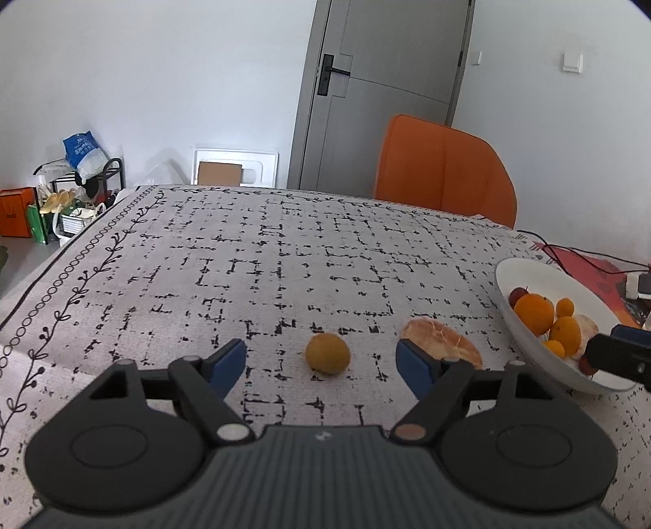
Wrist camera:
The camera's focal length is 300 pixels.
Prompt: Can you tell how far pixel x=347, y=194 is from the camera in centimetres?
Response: About 170.4 cm.

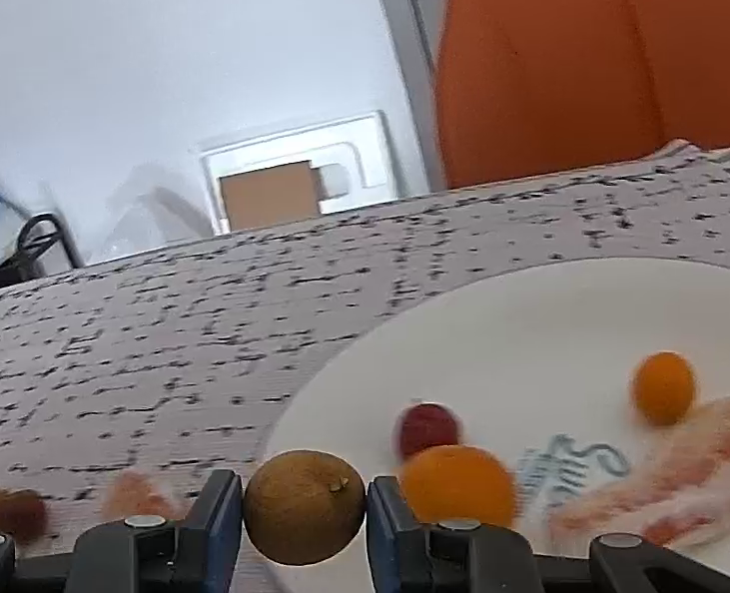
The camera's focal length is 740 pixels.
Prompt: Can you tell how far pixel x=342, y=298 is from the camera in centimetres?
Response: About 41.1 cm.

